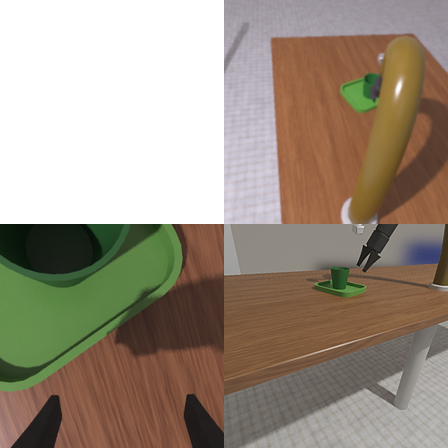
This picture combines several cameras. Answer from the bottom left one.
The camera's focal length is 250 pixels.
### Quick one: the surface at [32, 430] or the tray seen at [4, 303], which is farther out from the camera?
tray seen at [4, 303]

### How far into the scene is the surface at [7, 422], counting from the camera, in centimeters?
18.9

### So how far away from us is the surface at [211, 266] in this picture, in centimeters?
21.2

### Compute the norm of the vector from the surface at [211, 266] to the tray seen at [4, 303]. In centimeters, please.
16.9

